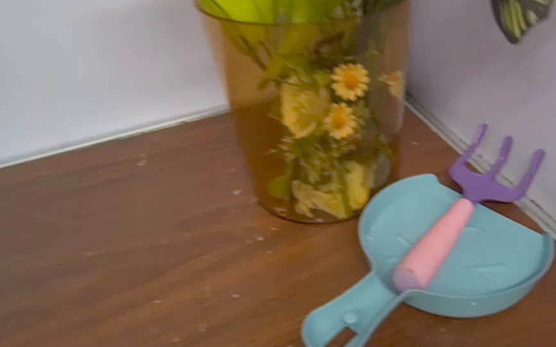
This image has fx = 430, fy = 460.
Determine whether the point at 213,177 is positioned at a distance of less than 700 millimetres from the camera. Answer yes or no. yes
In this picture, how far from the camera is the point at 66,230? 447 millimetres
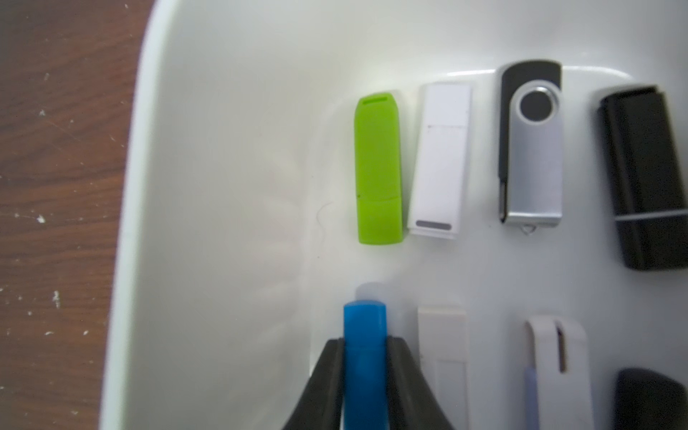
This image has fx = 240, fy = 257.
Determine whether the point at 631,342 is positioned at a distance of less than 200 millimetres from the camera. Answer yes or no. yes
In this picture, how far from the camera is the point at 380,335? 88 millimetres
